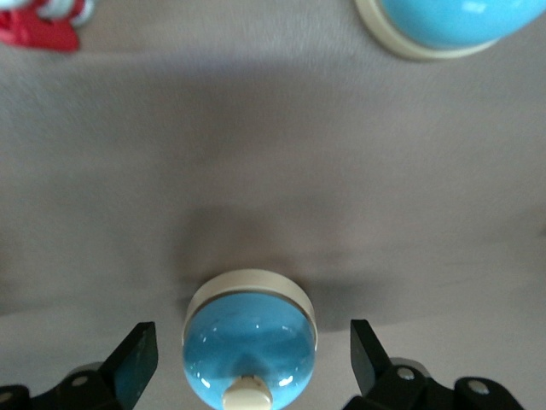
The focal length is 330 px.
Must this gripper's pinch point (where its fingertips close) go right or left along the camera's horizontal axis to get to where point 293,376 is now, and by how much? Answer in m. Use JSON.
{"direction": "right", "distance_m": 0.018}

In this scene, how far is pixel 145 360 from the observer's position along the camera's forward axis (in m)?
0.137

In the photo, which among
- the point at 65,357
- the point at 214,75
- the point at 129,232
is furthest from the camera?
the point at 65,357

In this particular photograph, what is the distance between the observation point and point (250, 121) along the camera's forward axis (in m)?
0.127

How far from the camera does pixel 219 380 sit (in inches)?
5.03

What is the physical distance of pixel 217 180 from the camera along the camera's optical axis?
0.135 m

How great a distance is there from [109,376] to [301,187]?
0.322 feet

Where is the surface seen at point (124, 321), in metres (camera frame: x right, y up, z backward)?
(-0.073, -0.056, -0.159)

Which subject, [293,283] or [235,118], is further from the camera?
[293,283]

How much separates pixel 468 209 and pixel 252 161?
0.318 feet

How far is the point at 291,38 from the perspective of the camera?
0.116m

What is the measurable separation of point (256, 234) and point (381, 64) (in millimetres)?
84

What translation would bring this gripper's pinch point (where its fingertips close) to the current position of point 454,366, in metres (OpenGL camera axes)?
(0.110, -0.028, -0.016)

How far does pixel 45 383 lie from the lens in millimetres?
171

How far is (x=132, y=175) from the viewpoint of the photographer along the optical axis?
0.133 metres

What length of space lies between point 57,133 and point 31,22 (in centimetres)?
4.5

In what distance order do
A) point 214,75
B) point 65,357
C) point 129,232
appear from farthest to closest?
point 65,357
point 129,232
point 214,75

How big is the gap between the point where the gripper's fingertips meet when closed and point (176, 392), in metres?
0.062

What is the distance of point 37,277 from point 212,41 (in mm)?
128

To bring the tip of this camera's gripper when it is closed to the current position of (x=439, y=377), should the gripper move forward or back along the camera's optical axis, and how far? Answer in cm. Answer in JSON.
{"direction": "forward", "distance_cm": 1.9}

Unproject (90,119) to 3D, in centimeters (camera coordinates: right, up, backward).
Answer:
(-7.0, 3.3, -12.4)

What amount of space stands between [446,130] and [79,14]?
13.8 centimetres

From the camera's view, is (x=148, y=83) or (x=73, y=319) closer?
(x=148, y=83)

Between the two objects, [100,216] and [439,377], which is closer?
[100,216]

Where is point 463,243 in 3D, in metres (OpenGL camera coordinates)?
(0.087, -0.017, -0.151)

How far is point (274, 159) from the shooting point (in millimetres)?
133

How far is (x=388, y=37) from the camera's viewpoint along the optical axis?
110 millimetres
